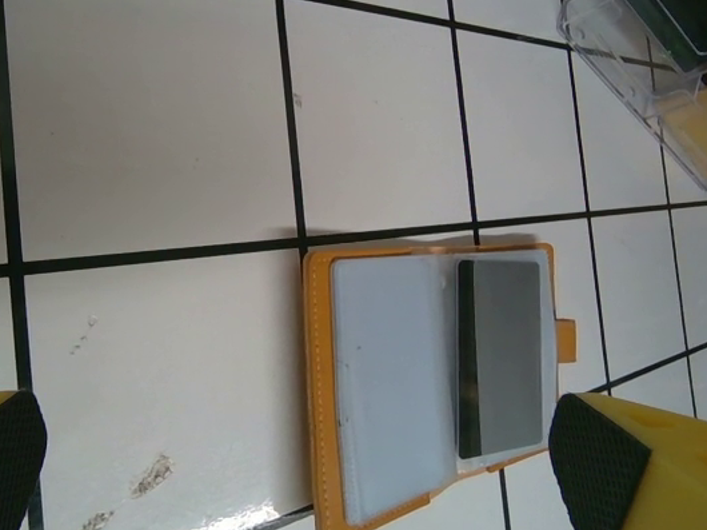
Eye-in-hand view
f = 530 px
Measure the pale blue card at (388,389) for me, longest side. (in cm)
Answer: 9.5 centimetres, roughly.
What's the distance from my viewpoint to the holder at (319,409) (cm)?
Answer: Maybe 18.7 centimetres.
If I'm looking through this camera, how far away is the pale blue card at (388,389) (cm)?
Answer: The pale blue card at (388,389) sits about 20.6 centimetres away.
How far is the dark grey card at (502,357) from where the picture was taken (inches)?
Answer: 9.4 inches or so.
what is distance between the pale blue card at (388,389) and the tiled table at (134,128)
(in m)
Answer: My estimate is 0.135 metres.
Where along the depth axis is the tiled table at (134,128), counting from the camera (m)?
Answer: 0.174 metres, roughly.
